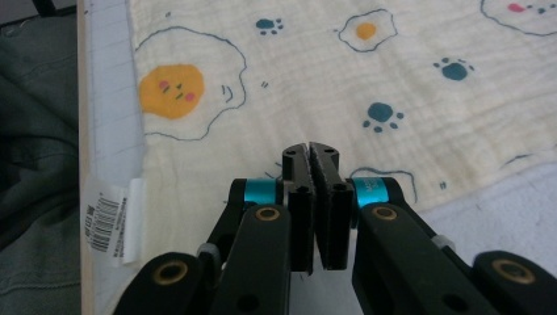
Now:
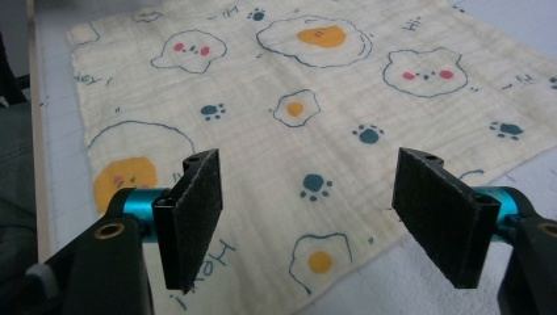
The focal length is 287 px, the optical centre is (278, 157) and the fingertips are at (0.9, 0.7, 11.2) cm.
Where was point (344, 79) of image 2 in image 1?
[430, 4]
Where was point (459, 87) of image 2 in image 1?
out of view
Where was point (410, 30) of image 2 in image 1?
out of view
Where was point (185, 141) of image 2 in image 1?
[237, 54]
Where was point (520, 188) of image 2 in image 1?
out of view
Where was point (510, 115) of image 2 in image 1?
out of view
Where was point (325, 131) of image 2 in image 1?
[399, 58]
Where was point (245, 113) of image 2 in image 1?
[305, 31]
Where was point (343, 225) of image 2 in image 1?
[411, 163]
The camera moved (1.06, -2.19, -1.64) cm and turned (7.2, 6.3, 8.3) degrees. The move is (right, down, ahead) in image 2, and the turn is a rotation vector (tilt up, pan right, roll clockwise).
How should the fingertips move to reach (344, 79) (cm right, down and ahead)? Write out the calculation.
Match in image 1: (430, 4)
Lens distortion: small
With the camera's turn undone = (430, 4) rotated by (-7.2, -6.3, -8.3) degrees = (366, 37)
Parallax in y = 37 - 79 = -42 px
Pixels from centre = 37 - 157 = -120 px
Depth = (focal length * move down - pixels from centre * move ahead) / parallax = (287 * (-2.19) - (-120) * (-1.64)) / (-42) = (-628.53 - 196.8) / (-42) = -825.33 / (-42) = 19.7 cm
Right of the camera = (x - centre x) * depth / focal length = (344 - 278) * 19.7 / 287 = 4.5 cm
Down from the camera = (y - centre y) * depth / focal length = (79 - 157) * 19.7 / 287 = -5.4 cm
From the fingertips = (right, down, depth) - fingertips = (4.5, -5.4, 19.7) - (0.9, 0.7, 11.2) = (3.6, -6.1, 8.5) cm
Between the fingers? no
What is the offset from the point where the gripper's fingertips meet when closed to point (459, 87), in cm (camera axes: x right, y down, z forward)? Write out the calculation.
Match in image 1: out of view, so can't triangulate
Depth by eye: about 18.4 cm
Right of the camera = (x - centre x) * depth / focal length = (459 - 278) * 18.4 / 287 = 11.6 cm
Down from the camera = (y - centre y) * depth / focal length = (87 - 157) * 18.4 / 287 = -4.5 cm
From the fingertips = (right, down, depth) - fingertips = (11.6, -4.5, 18.4) - (0.9, 0.7, 11.2) = (10.7, -5.2, 7.2) cm
Between the fingers? no
